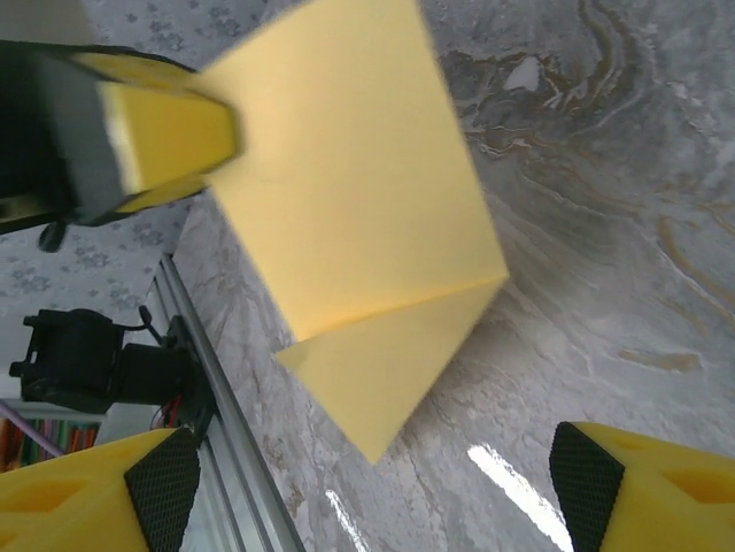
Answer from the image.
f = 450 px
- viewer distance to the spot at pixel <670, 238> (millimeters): 153
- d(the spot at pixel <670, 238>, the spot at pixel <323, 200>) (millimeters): 120
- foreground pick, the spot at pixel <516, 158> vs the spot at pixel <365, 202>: spot at pixel <365, 202>
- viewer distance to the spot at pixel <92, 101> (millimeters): 142
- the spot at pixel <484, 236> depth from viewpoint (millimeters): 139
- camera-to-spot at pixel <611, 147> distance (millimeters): 178
